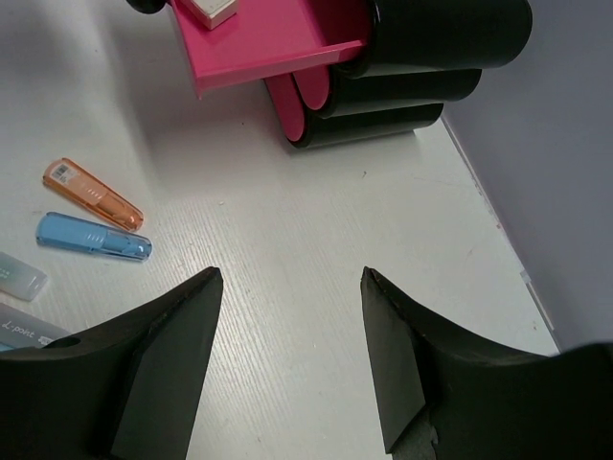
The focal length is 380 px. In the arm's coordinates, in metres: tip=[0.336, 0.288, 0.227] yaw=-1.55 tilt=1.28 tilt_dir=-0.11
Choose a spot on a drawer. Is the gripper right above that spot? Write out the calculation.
Drawer: pixel (268, 38)
Spot straight below the gripper: (206, 331)
Gap right in the image ≈ 0.006 m
Gap up in the image ≈ 0.212 m
Image right, in the arm's axes = (cos(yaw), sin(yaw)) = (cos(-1.55), sin(-1.55)) = (0.021, -1.000)
Image up, in the arm's axes = (-sin(yaw), cos(yaw)) = (1.000, 0.021)
Move = gap right × image right + gap up × image up = 0.006 × (0.021, -1.000) + 0.212 × (1.000, 0.021) = (0.212, -0.002) m
Goal = tip + move = (0.336, 0.288) + (0.212, -0.002) = (0.548, 0.286) m
Length of the move = √(0.212² + (-0.002)²) = 0.212 m
Lined up (within 0.02 m)? 0.212 ≥ 0.02, so no
